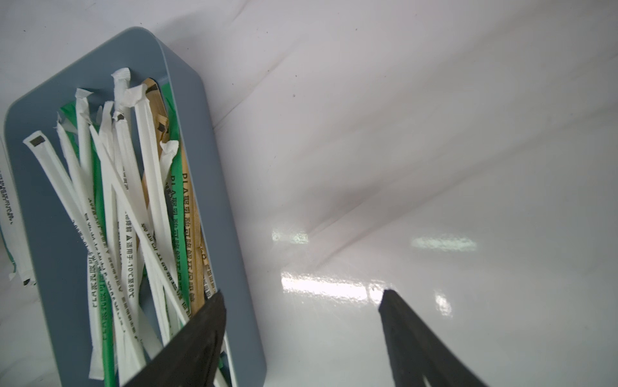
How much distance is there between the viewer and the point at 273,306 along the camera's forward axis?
16.8 centimetres

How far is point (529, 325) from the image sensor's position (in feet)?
0.401

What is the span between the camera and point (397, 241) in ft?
0.458

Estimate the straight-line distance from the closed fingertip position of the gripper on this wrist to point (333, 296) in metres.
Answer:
0.066

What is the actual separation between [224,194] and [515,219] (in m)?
0.186

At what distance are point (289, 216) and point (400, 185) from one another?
7.8cm

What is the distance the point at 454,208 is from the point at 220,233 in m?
0.151

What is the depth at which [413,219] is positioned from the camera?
0.447ft

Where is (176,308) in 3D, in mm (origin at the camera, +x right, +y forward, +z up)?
(-90, 155, -80)

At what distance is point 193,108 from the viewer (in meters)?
0.151

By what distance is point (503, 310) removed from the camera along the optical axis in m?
0.126

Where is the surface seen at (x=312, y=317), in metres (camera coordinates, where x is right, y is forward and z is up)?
(0.007, 0.160, -0.088)

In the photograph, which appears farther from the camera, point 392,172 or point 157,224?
point 157,224

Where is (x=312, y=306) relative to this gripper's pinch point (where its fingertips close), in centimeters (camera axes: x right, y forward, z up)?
(0.7, 6.4, -3.0)

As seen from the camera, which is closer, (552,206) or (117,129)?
(552,206)

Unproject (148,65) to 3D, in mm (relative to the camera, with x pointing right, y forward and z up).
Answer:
(-116, 161, 86)

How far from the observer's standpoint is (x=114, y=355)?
188 mm

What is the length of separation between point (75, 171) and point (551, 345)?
0.342 meters

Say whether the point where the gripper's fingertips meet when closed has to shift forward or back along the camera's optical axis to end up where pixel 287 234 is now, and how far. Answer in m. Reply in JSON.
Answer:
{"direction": "forward", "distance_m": 0.066}

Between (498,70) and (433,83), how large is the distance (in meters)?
0.032

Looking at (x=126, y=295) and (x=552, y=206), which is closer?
(x=552, y=206)

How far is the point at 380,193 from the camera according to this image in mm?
141

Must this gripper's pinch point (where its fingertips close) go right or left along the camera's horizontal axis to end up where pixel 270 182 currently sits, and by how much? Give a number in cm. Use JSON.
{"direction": "left", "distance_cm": 2.5}

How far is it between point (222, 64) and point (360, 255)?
16.7 centimetres

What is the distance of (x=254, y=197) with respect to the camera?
0.547 ft
